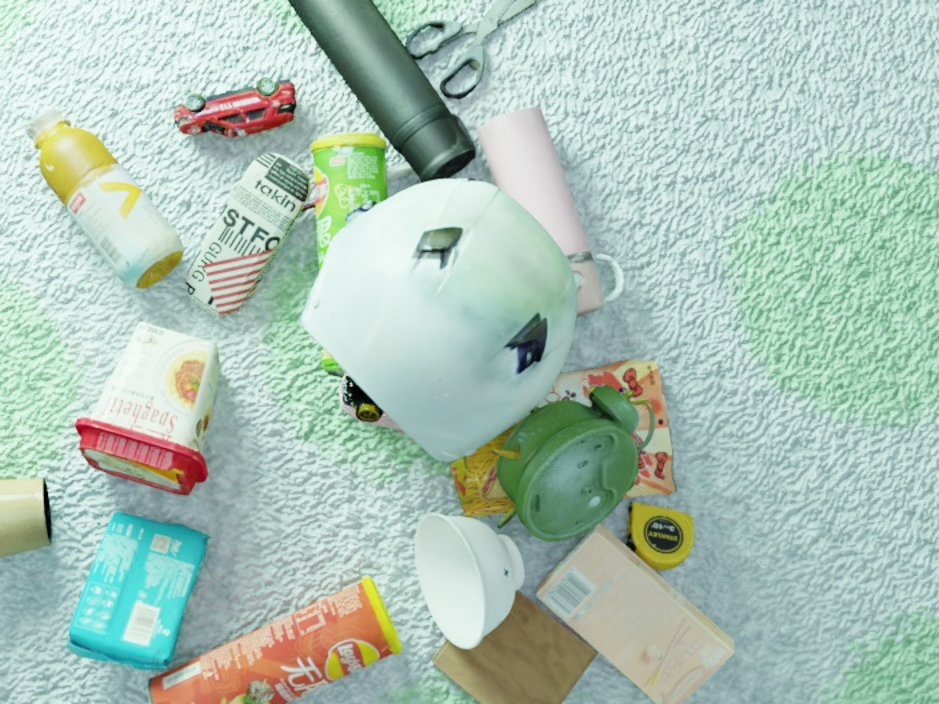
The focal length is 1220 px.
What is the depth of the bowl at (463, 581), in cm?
107.3
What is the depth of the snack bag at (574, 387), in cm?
111.6
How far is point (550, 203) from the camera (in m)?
1.114
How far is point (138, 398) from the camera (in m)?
1.036
